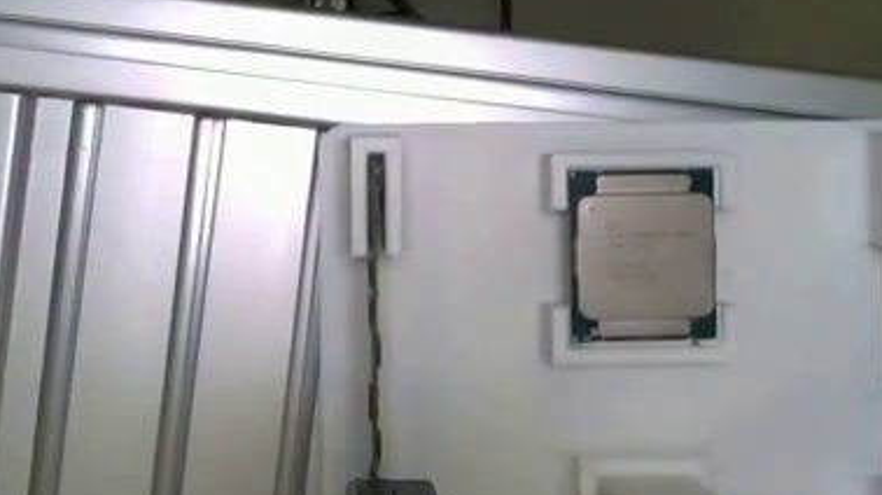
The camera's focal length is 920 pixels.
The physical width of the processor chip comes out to 42 millimetres.
